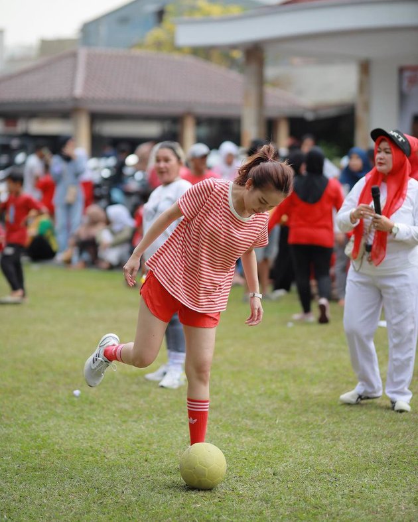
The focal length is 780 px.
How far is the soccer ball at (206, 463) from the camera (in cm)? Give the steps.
Endpoints: (179, 466), (226, 466)
Actual size ≈ 25.8 cm
Size in pixels = 226 - 179 = 47 px
Distance = focal length * actual size / size in pixels = 780 * 25.8 / 47 = 428.2 cm
